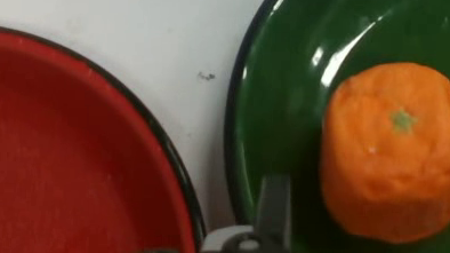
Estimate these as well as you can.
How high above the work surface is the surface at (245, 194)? Its height is 1.2 in.
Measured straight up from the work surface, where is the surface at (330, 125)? Its height is 1.8 in.
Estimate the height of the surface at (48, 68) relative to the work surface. Its height is 1.2 in.
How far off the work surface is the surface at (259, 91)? It's 1.0 in up.
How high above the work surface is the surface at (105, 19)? It's 0.0 in up.
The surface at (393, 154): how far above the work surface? It's 1.9 in up.
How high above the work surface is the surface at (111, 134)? It's 0.9 in up.
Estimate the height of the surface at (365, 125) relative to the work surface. It's 1.9 in up.
